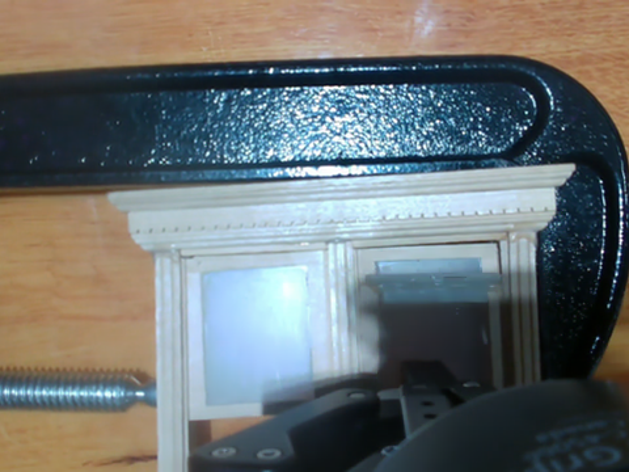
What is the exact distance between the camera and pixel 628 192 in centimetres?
21.8

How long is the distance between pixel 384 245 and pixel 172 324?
83mm

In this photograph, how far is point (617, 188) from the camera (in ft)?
0.71

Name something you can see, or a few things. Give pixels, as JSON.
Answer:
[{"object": "window", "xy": [341, 209]}]

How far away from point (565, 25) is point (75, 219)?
0.692 feet

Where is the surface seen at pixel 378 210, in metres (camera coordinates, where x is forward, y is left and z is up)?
(0.209, -0.022, 0.009)

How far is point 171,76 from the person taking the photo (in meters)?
0.23

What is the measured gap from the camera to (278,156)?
0.740 feet

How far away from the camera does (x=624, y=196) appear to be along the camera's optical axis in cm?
21.8

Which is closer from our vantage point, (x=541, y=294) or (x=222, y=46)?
(x=541, y=294)

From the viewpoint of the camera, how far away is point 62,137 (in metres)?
0.23

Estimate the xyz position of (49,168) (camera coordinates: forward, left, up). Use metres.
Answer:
(0.233, 0.103, 0.026)

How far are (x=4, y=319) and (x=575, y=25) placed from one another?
25.9 cm

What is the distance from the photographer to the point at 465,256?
0.22 m

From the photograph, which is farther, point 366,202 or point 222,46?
point 222,46

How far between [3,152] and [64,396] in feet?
0.32

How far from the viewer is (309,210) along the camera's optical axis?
21.0cm

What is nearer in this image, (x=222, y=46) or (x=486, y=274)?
(x=486, y=274)
